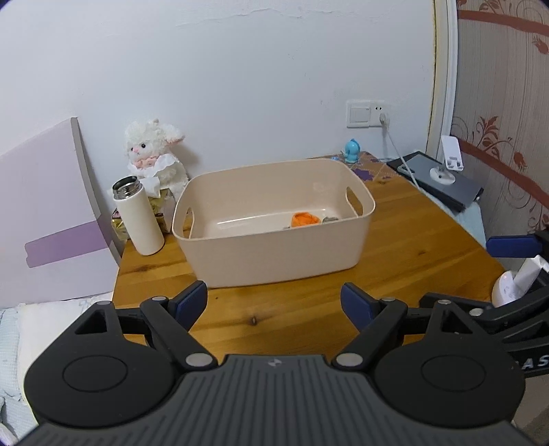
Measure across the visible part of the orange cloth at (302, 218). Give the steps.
Actual size ≈ 5.0 cm
Edges: (291, 220), (316, 216)
Apparent size = √((316 − 291)² + (220 − 216)²) = 25 px
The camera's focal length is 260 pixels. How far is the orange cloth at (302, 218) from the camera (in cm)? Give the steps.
Depth = focal length × actual size / apparent size = 260 × 5.0 / 25 = 52.0 cm
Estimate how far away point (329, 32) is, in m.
0.560
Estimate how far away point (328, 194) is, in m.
0.514
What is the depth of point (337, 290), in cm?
37.7
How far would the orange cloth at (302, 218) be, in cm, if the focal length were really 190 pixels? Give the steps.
Depth = focal length × actual size / apparent size = 190 × 5.0 / 25 = 38.0 cm
